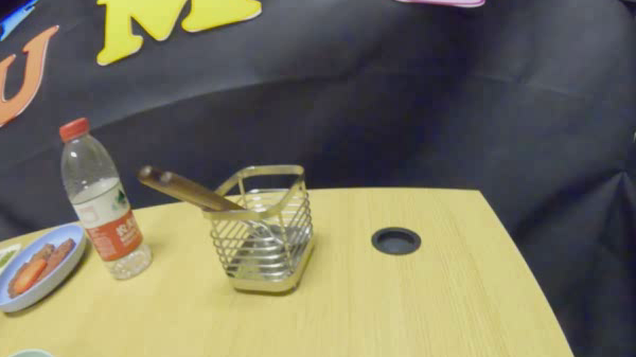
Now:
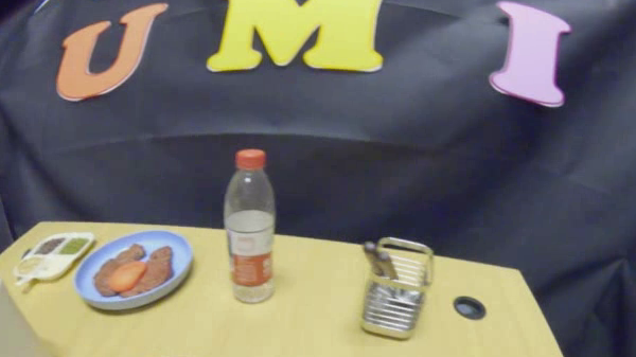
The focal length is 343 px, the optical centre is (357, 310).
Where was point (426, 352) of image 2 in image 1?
[320, 304]
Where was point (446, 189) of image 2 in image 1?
[373, 114]
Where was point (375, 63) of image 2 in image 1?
[254, 9]
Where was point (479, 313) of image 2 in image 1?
[411, 246]
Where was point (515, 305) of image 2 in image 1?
[467, 230]
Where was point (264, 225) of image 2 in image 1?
[103, 190]
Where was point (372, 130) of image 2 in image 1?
[267, 70]
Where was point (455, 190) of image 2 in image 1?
[383, 114]
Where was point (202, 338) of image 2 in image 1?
[76, 325]
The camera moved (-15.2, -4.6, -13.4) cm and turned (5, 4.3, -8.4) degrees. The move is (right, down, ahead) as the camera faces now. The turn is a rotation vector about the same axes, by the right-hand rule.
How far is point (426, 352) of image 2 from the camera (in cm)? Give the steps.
Same point in image 1: (320, 304)
Lens distortion: too large to triangulate
Depth ≈ 43.8 cm
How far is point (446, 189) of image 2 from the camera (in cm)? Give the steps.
Same point in image 1: (373, 114)
Lens distortion: too large to triangulate
Depth ≈ 68.5 cm
